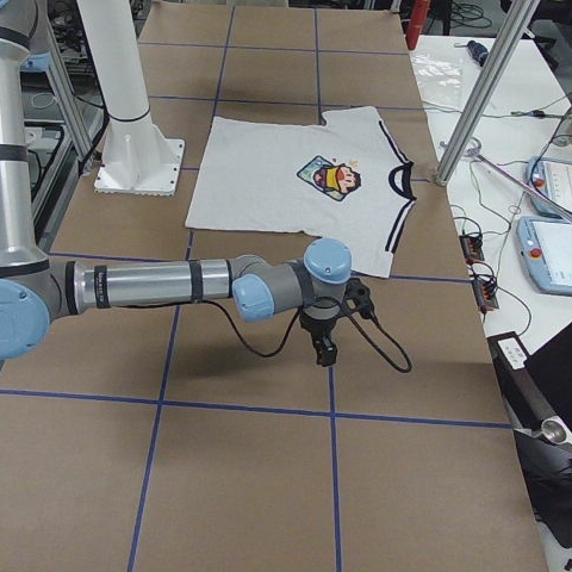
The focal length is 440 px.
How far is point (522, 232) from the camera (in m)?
1.431
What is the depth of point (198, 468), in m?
0.941
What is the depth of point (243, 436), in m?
0.982
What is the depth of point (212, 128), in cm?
162.0
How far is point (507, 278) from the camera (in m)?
1.357
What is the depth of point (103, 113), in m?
1.293
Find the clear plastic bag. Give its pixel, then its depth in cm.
(443, 81), 197.1 cm
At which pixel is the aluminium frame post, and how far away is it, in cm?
(518, 20), 101.2 cm
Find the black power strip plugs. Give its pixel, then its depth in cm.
(485, 290), 129.2 cm
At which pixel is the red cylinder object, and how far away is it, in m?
(417, 19), 2.021 m
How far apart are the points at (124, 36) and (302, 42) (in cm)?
114.5
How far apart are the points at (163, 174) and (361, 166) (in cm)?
66.8
